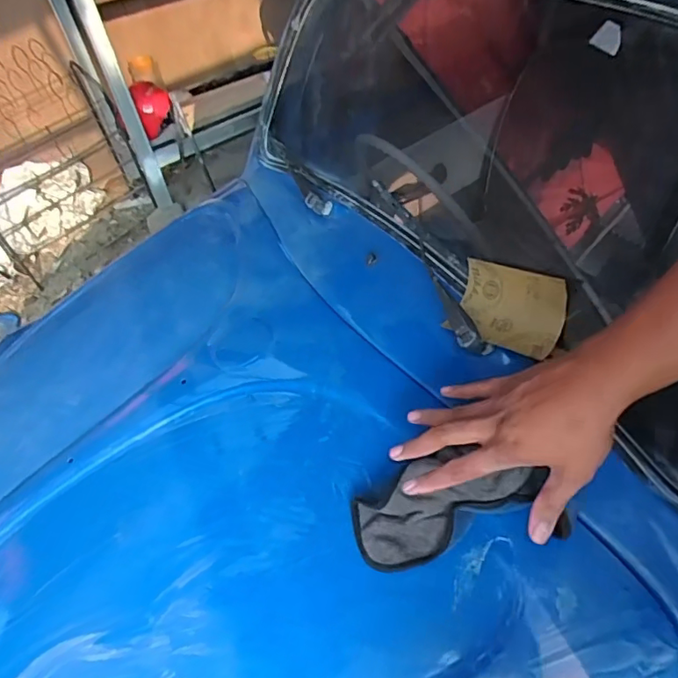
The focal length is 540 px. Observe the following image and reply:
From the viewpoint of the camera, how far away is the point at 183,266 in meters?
0.964

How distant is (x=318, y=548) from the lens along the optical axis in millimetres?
591

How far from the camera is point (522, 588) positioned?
1.751 feet

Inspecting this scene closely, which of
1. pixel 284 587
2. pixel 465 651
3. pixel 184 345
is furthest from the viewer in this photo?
pixel 184 345

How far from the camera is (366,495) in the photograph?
0.608 meters

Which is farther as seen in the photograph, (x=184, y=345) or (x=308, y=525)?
(x=184, y=345)

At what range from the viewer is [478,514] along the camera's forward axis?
1.859 ft

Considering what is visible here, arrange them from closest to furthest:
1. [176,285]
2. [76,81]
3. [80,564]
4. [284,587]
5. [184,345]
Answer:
[284,587], [80,564], [184,345], [176,285], [76,81]

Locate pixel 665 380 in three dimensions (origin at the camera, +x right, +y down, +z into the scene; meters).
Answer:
(0.255, 0.033, 0.425)

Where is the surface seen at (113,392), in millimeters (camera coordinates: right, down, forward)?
(-333, 78, 803)

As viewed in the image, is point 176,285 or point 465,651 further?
point 176,285

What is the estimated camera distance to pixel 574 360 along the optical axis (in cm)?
46.0

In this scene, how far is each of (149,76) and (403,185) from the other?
1689 millimetres

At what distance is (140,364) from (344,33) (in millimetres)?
762

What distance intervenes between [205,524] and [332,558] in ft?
0.512

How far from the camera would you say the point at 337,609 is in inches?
22.10

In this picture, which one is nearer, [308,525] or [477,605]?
[477,605]

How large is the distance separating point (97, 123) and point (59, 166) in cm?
25.8

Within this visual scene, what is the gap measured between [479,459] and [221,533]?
0.306 m

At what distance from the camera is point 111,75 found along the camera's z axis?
2.151 metres

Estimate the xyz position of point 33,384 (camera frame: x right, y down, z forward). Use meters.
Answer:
(-0.517, 0.077, 0.922)

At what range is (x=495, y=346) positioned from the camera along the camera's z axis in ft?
2.145

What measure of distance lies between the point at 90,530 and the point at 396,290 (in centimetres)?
49.7
